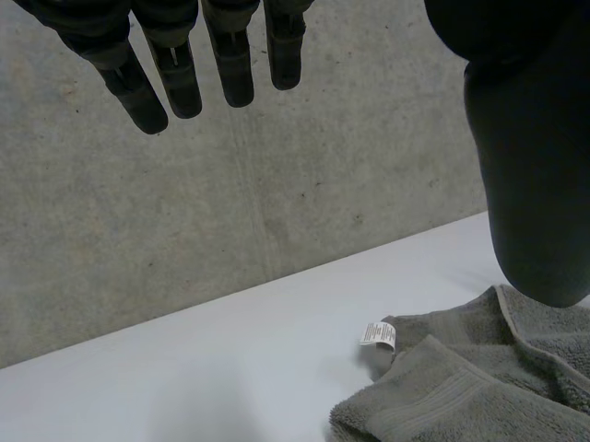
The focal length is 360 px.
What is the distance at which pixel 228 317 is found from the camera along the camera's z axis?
61.5cm

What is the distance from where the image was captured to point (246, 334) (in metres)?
0.549

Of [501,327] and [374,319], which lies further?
[374,319]

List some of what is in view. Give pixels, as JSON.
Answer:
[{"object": "towel", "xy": [479, 388]}]

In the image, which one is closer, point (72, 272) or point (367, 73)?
point (72, 272)

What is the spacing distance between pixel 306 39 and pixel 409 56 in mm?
233

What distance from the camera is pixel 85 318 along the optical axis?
2.050 ft

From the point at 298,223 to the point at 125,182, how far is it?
0.325 meters

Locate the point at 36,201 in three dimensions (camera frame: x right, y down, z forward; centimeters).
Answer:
(-41.4, -3.7, 57.1)

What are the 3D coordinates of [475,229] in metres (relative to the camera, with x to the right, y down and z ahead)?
(0.398, 0.013, 0.800)

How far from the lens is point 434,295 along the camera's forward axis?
1.901ft

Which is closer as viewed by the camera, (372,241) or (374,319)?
(374,319)

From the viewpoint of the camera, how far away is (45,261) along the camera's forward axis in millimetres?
590

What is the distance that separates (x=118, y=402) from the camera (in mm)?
447

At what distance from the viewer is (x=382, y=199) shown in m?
0.791

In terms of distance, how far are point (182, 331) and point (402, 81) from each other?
0.650 m

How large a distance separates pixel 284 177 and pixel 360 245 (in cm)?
23.1

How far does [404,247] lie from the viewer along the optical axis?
0.777m
